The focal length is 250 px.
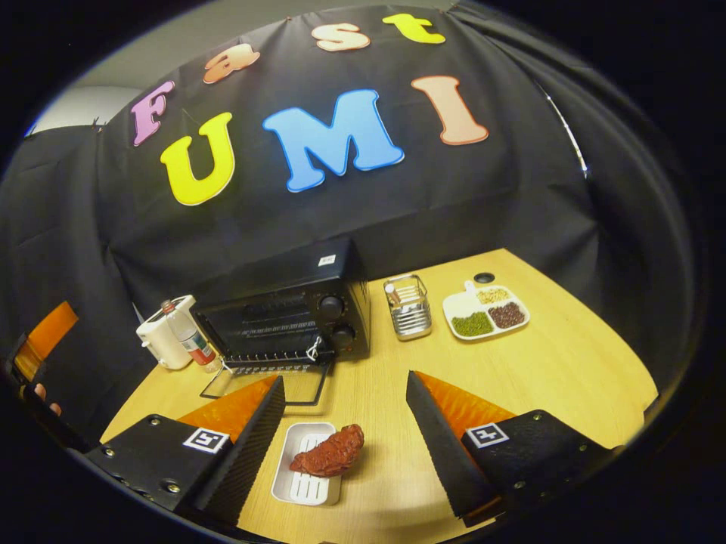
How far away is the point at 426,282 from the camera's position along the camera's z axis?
634 millimetres

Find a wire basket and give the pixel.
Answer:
(409, 306)

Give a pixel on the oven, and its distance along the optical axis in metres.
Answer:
(286, 317), 0.546 metres

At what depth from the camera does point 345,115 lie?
0.58 m

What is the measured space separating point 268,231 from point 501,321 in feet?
2.23

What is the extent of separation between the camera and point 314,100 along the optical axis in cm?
55.7

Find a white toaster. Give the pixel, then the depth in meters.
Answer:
(157, 340), 0.437 meters

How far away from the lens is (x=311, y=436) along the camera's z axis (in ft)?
0.82

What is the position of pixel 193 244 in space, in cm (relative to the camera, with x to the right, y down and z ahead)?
(-60.1, -11.7, 71.1)

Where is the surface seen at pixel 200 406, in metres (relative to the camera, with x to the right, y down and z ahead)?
(-0.333, 0.319, 0.348)

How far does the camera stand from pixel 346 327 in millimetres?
394

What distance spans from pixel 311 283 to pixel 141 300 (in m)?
0.92

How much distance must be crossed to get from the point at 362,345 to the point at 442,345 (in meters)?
0.14

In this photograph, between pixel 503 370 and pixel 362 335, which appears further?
pixel 362 335

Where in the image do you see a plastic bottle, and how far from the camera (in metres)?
(191, 340), 0.424 metres

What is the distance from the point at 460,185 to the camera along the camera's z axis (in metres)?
0.64

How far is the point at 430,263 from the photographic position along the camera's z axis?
725 mm

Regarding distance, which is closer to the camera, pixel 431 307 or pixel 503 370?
pixel 503 370

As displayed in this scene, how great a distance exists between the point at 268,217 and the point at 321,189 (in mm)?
193

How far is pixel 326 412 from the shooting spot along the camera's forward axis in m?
0.32

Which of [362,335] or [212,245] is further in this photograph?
[212,245]

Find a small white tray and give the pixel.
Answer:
[301,483]
